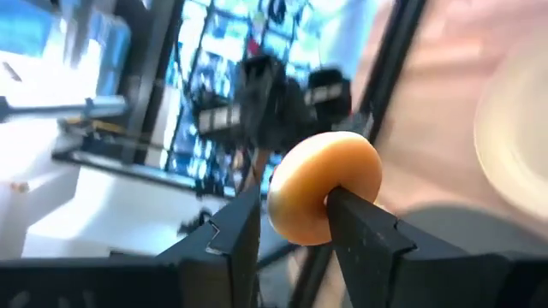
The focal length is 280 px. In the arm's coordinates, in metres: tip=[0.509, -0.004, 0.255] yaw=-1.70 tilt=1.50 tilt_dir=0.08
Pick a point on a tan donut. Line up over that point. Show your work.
Tan donut: at (323, 186)
Where the gripper would land: (299, 198)
Gap right in the picture ≈ 0.012 m
Gap up in the picture ≈ -0.005 m (as if seen from straight overhead; perspective puts the point's pixel above the landing spot)
Picture right, in the arm's axes = (cos(yaw), sin(yaw)) = (cos(-1.70), sin(-1.70)) = (-0.129, -0.992)
Picture up, in the arm's axes = (-sin(yaw), cos(yaw)) = (0.992, -0.129)
Move = gap right × picture right + gap up × picture up = 0.012 × (-0.129, -0.992) + (-0.005) × (0.992, -0.129) = (-0.007, -0.011) m
Goal = tip + move = (0.509, -0.004) + (-0.007, -0.011) = (0.502, -0.015) m
Length of the move = √((-0.007)² + (-0.011)²) = 0.013 m
Lined up before moving (within 0.02 m)? 0.013 < 0.02, so yes
